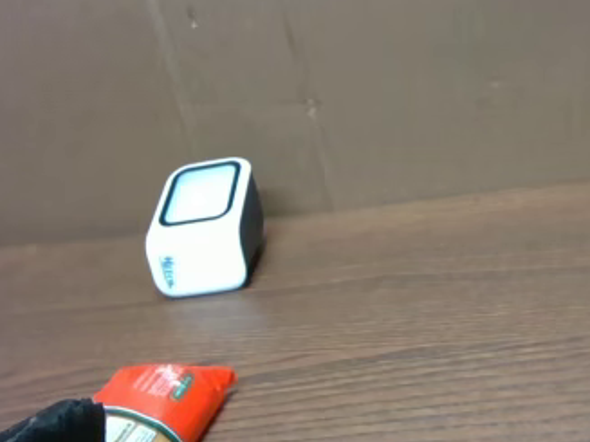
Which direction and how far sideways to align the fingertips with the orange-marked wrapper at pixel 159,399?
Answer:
In the left-right direction, the orange-marked wrapper at pixel 159,399 is displaced from the claw by 5.3 inches left.
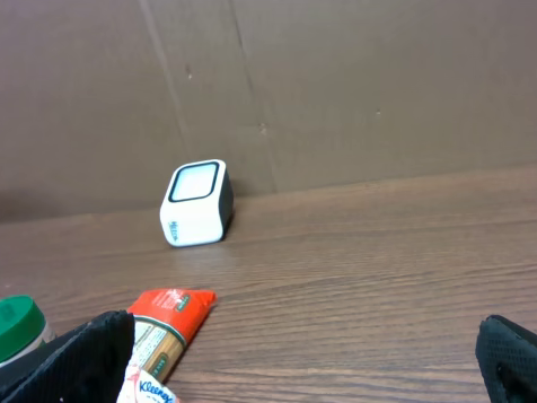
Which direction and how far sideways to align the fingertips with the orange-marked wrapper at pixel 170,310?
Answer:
In the left-right direction, the orange-marked wrapper at pixel 170,310 is displaced from the claw by 5.2 inches left.
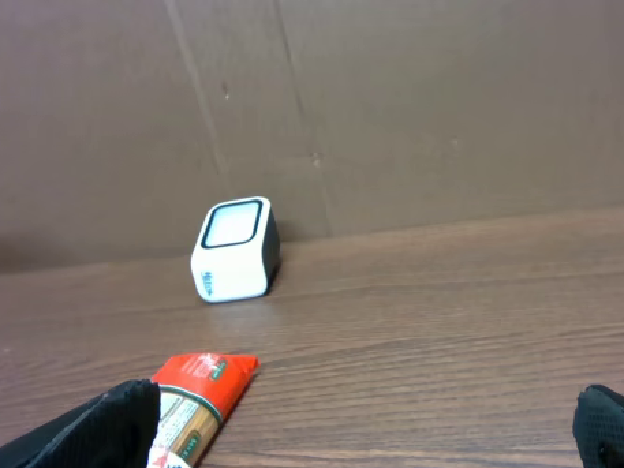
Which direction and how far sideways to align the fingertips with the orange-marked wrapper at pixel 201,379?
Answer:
In the left-right direction, the orange-marked wrapper at pixel 201,379 is displaced from the claw by 5.3 inches left.
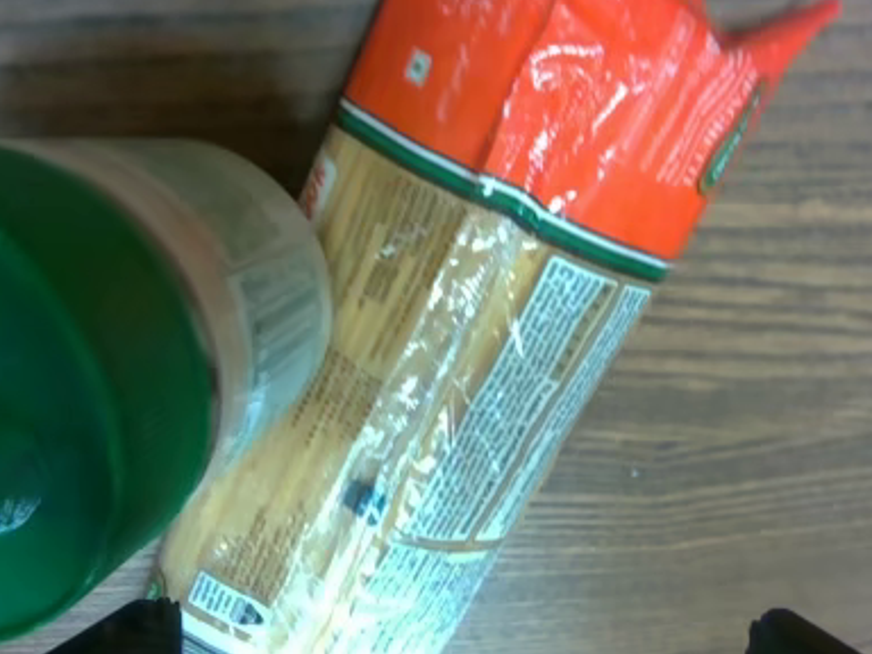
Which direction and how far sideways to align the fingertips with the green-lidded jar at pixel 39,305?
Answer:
In the left-right direction, the green-lidded jar at pixel 39,305 is displaced from the claw by 1.9 inches left.
